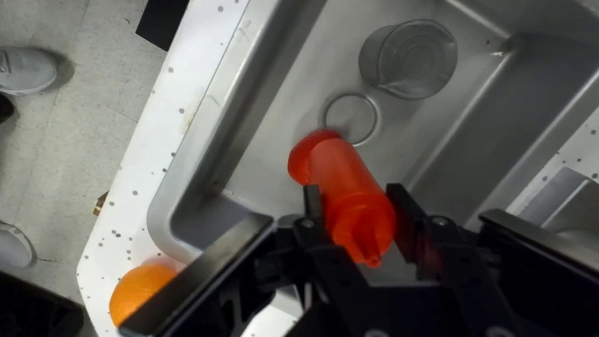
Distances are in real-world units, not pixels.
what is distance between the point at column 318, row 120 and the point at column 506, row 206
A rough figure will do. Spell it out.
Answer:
Thirteen centimetres
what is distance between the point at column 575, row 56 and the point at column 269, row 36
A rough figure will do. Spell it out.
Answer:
Sixteen centimetres
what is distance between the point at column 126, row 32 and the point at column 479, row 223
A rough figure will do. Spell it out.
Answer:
Seventy-five centimetres
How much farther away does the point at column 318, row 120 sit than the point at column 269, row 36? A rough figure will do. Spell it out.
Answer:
Seven centimetres
